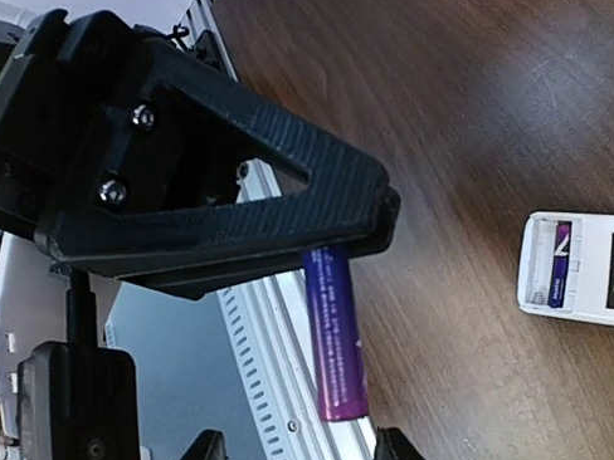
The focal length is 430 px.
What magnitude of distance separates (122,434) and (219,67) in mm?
474

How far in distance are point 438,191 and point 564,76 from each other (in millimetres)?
111

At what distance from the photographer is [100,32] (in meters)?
0.09

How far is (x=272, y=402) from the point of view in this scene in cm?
35.6

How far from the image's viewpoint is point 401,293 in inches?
11.10

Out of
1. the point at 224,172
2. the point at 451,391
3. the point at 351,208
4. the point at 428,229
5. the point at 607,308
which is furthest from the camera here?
the point at 428,229

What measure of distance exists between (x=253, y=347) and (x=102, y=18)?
1.089ft

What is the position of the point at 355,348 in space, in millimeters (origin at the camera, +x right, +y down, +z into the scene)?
(9, 22, 78)

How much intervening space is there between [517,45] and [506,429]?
0.773 ft

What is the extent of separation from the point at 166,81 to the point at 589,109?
8.74 inches

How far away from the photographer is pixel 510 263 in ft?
0.75

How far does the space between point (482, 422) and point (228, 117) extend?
23.0 centimetres

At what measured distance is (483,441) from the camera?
222 mm

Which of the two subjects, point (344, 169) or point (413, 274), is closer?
point (344, 169)

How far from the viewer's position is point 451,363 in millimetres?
248

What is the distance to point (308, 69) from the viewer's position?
1.237ft

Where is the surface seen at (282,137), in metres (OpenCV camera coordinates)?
(-0.005, -0.020, 0.089)

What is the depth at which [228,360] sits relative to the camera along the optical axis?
16.08 inches

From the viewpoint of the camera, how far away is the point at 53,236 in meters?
0.09

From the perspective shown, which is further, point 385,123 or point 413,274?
point 385,123

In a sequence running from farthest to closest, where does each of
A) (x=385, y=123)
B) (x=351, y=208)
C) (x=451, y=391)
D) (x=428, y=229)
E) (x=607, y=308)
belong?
(x=385, y=123)
(x=428, y=229)
(x=451, y=391)
(x=607, y=308)
(x=351, y=208)

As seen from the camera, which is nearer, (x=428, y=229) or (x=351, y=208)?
(x=351, y=208)

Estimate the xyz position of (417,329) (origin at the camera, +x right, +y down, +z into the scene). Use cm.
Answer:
(7.2, 6.6, 27.0)
